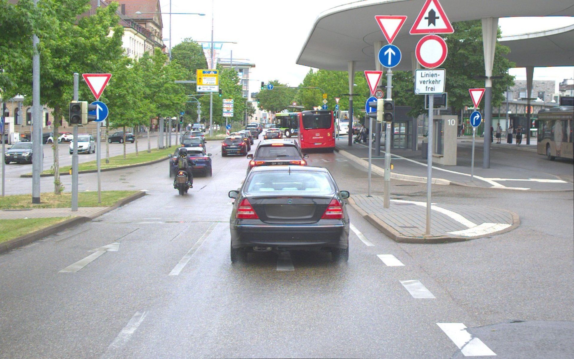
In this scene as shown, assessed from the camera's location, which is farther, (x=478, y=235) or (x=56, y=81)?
(x=56, y=81)

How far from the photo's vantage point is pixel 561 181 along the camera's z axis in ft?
126

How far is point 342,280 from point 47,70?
60.9 ft

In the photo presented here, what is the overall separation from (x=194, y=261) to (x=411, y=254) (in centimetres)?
348

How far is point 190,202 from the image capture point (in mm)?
29837

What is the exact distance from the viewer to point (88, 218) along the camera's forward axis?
23.0 meters

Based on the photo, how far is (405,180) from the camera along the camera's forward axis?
132 feet

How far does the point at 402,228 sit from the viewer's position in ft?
65.2

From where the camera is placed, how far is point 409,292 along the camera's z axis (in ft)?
38.3

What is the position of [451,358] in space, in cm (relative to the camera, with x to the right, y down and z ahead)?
(133, 145, 818)

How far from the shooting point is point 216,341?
8866mm

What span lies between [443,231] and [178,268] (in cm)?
659

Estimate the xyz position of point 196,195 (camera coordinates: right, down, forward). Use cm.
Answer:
(-284, 64, 3291)

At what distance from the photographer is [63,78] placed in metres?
30.5

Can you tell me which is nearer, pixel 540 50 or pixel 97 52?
pixel 97 52

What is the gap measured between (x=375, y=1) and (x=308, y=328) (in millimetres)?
41007

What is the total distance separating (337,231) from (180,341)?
4894 mm

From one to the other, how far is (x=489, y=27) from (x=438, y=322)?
165ft

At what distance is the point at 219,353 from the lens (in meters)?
8.32

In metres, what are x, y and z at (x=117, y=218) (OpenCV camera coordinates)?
(-3.98, 1.01, 24.25)

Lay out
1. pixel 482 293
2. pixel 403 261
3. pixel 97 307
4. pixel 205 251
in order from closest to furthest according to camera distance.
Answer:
pixel 97 307, pixel 482 293, pixel 403 261, pixel 205 251

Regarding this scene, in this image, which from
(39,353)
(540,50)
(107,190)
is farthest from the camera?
(540,50)

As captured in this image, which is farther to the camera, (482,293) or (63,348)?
(482,293)
